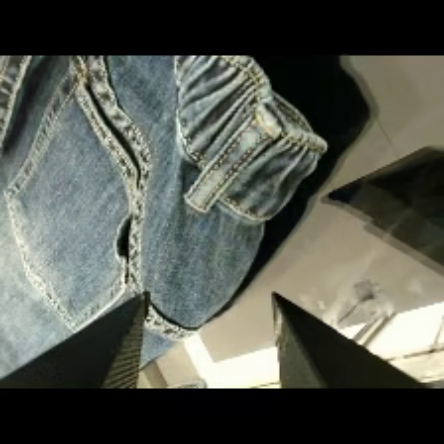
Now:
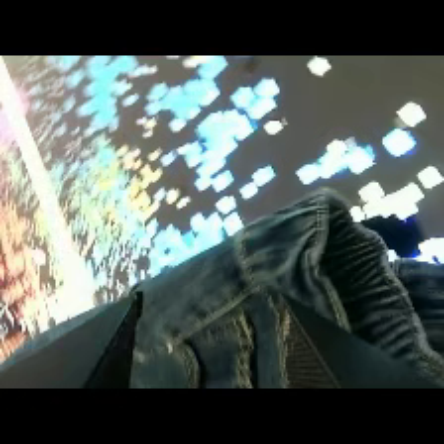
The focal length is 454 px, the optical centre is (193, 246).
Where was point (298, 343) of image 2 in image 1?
on the gripper
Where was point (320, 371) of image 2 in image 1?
on the gripper
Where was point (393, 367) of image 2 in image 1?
on the gripper
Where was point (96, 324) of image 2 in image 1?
on the gripper
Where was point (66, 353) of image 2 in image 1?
on the gripper
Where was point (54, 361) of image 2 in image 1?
on the gripper
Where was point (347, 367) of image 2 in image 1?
on the gripper
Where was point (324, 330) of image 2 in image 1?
on the gripper
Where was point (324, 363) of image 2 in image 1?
on the gripper
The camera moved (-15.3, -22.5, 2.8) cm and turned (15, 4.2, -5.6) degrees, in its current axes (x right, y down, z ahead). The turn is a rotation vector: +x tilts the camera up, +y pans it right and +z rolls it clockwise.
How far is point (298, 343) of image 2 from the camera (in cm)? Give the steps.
Match in image 1: it moves with the camera, so can't triangulate
Depth by eye ≈ 14.3 cm
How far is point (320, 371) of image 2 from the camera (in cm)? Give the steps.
Match in image 1: it moves with the camera, so can't triangulate
Depth by eye ≈ 12.5 cm
